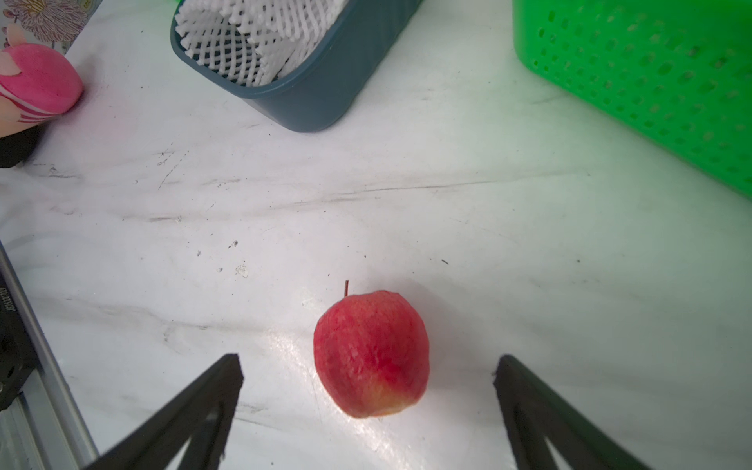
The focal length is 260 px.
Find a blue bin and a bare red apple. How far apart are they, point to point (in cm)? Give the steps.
Blue bin: at (309, 98), depth ≈ 18.0 cm
Bare red apple: at (369, 335), depth ≈ 11.9 cm
Difference across the image ≈ 13.3 cm
Depth difference = 18.0 − 11.9 = 6.1 cm
Distance = √(difference across the image² + depth difference²) = √(13.3² + 6.1²) = 14.6 cm
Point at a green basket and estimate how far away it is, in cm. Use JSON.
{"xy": [656, 59], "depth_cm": 10.6}
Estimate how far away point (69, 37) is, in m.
0.456
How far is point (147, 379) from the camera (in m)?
0.218
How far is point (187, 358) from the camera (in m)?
0.211
